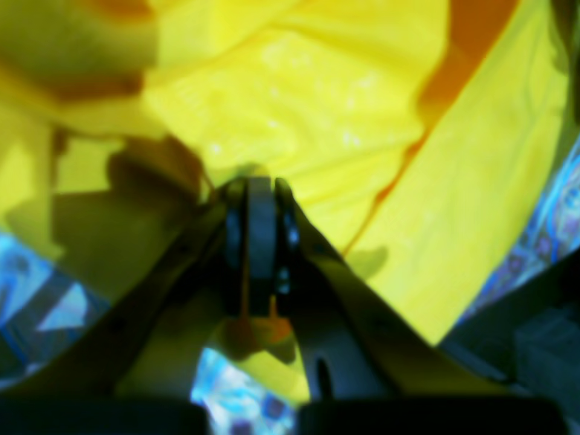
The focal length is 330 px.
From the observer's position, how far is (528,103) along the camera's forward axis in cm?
19.6

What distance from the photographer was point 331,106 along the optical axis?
143mm

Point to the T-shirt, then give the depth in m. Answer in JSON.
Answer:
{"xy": [320, 109], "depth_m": 0.141}

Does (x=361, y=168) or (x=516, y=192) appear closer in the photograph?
(x=361, y=168)

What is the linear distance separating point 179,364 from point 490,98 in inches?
7.64

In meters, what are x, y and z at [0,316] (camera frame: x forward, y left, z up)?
(0.104, 0.101, -0.034)

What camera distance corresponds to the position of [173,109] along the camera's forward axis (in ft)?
0.373

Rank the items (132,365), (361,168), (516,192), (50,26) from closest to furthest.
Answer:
(132,365) → (50,26) → (361,168) → (516,192)

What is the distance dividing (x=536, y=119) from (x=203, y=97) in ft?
0.638

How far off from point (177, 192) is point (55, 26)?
6.2 centimetres

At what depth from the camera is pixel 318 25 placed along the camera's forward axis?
13.2 cm

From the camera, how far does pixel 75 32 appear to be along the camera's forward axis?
9.4 cm

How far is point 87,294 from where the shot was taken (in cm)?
11.4

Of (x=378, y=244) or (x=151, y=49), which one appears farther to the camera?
(x=378, y=244)

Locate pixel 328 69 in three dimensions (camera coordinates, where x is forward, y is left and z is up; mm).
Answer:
(139, -16, 62)

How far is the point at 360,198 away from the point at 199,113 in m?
0.083

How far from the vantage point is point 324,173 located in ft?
0.484

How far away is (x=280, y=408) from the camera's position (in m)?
0.162
